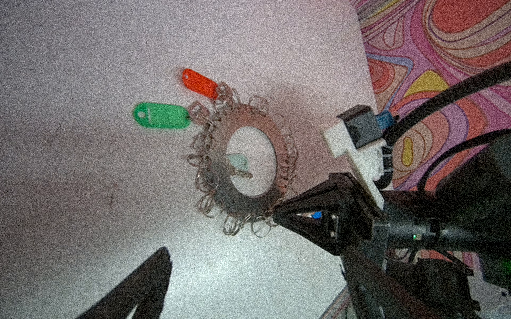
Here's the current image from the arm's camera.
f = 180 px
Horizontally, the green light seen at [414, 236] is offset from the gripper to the right.
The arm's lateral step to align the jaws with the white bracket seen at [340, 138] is 6.8 cm right.
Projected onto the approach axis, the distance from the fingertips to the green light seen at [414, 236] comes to 5.8 cm.
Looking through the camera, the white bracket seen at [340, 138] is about 14.3 cm away.
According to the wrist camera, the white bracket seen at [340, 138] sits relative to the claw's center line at 3.6 cm up.
